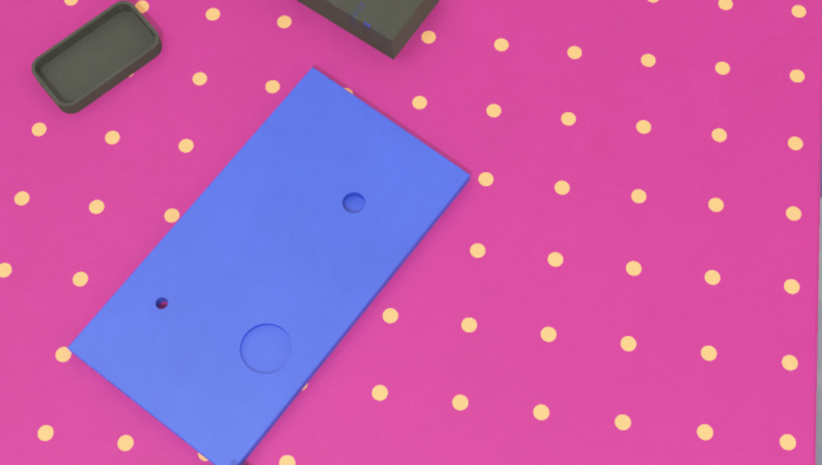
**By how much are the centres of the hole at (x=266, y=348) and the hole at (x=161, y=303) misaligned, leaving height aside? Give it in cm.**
About 6.2 centimetres

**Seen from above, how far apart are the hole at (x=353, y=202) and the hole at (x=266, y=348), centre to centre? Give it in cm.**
About 9.3 centimetres

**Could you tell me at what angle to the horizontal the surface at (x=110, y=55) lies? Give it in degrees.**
About 0°

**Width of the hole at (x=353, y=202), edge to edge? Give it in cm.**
About 1.2 centimetres

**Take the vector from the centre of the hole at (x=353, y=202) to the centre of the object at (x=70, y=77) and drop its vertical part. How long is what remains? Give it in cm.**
About 17.4 centimetres

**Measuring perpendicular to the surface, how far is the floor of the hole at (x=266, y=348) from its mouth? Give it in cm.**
About 0.3 centimetres

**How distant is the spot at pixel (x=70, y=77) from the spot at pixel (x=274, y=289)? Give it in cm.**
About 17.8 centimetres

